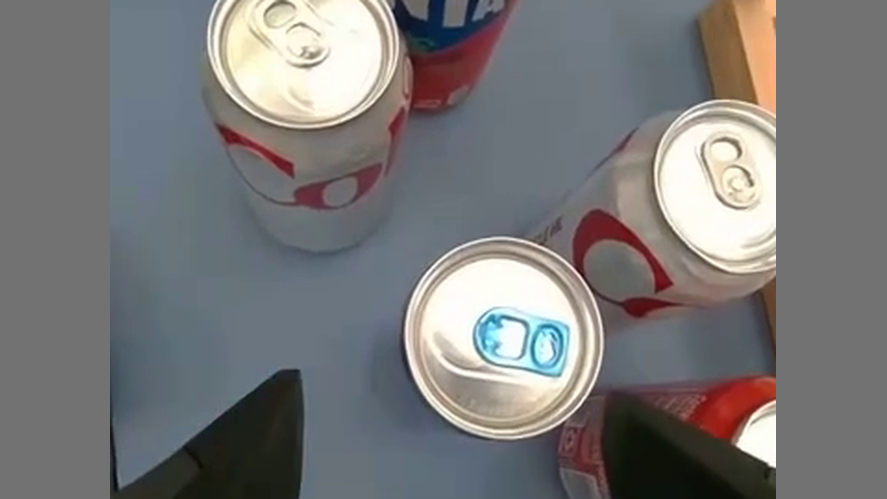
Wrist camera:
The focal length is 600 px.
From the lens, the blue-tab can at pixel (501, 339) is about 6.0 inches away.
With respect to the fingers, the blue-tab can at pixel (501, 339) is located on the right.
